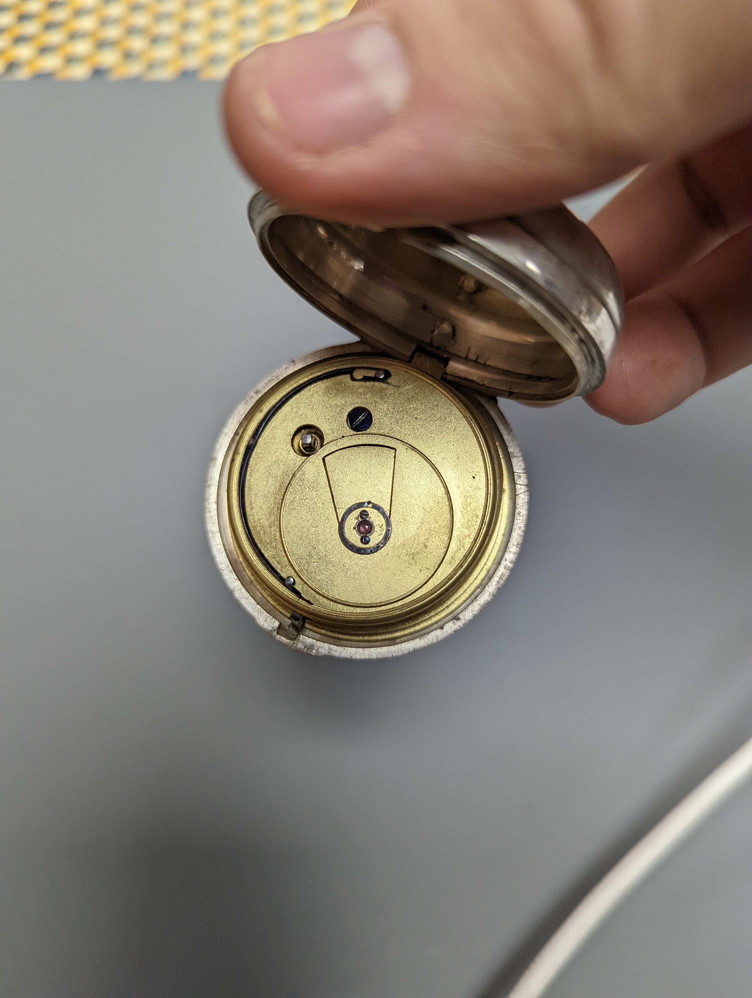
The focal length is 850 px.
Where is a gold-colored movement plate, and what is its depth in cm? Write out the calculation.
Position in the image: (376, 468)
Edge pixels: (222, 506), (513, 496)
Size in the image = sqrt((513 - 222)^2 + (506 - 496)^2) = 291 px
True size: about 4.4 cm
Distance from the camera = focal length * true size / size in the image = 850 * 4.4 / 291 = 12.9 cm
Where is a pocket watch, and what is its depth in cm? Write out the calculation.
Position in the image: (402, 423)
Edge pixels: (282, 639), (521, 216)
Size in the image = sqrt((521 - 282)^2 + (639 - 216)^2) = 486 px
True size: about 7.3 cm
Distance from the camera = focal length * true size / size in the image = 850 * 7.3 / 486 = 12.8 cm
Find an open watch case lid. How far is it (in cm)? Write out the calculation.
Position in the image: (461, 295)
Edge pixels: (261, 247), (617, 331)
Size in the image = sqrt((617 - 261)^2 + (331 - 247)^2) = 366 px
True size: about 5.4 cm
Distance from the camera = focal length * true size / size in the image = 850 * 5.4 / 366 = 12.5 cm
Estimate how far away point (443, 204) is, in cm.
8.5
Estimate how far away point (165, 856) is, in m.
0.137
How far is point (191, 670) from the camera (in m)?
0.143
